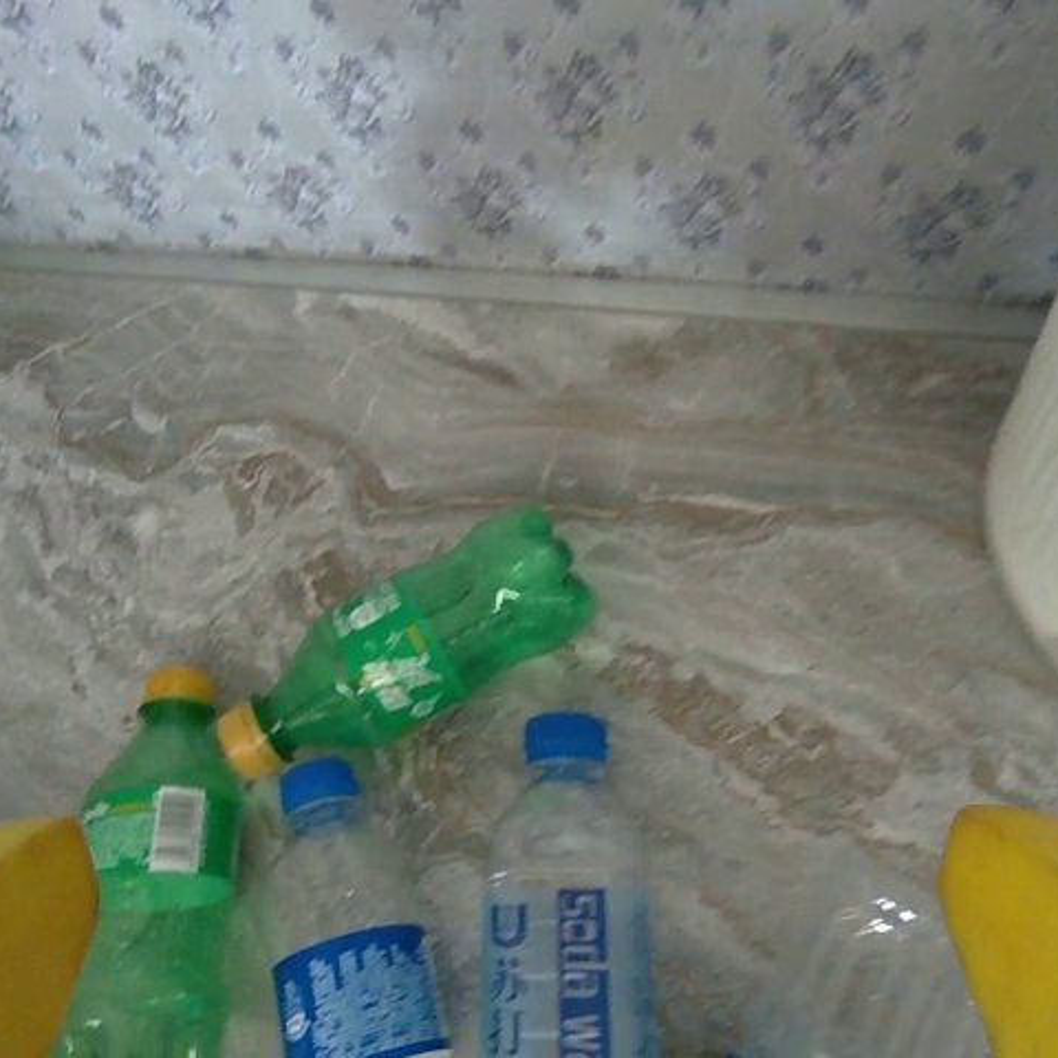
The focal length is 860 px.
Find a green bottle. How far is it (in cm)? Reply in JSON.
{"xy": [391, 660], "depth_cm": 32.9}
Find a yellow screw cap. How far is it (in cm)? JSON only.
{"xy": [190, 684], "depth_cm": 37.2}
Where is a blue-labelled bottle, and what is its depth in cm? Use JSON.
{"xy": [567, 979], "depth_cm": 27.0}
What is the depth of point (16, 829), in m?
0.086
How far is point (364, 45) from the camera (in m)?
0.403
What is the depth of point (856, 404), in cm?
41.3
